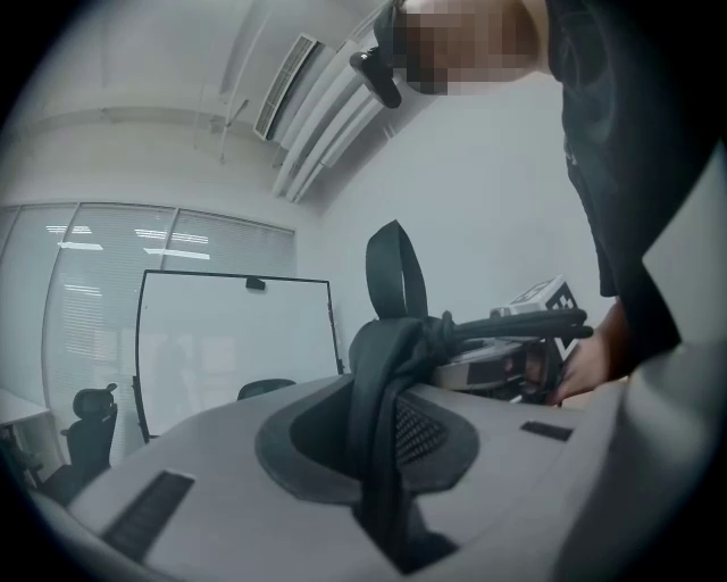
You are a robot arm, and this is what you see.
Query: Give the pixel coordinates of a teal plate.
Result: can't see any teal plate
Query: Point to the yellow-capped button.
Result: can't see any yellow-capped button
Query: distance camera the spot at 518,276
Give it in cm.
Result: 57.8
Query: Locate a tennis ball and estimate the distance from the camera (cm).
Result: not in frame
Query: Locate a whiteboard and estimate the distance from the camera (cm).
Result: 233,340, 80.1 centimeters
